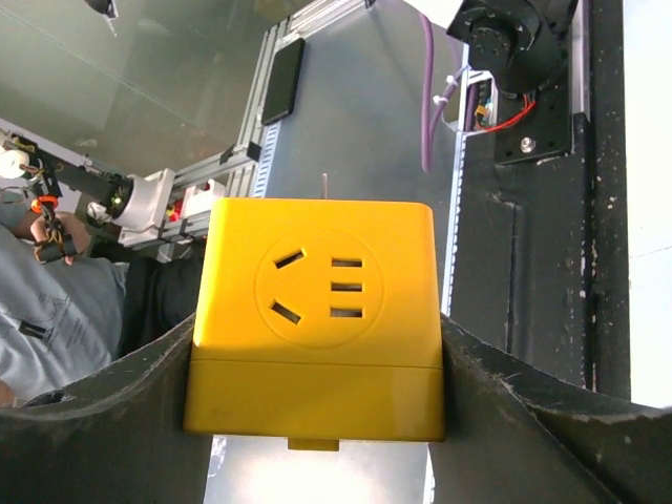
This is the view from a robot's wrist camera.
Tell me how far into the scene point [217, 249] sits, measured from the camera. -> Roughly 11.0 cm.
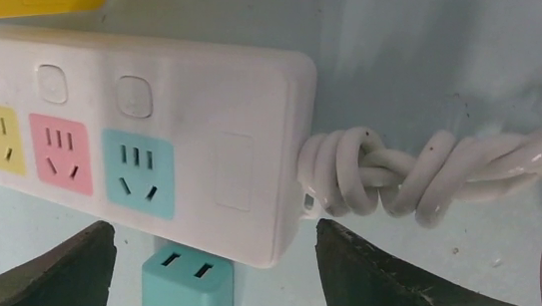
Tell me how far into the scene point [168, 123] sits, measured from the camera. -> Roughly 15.4 cm.
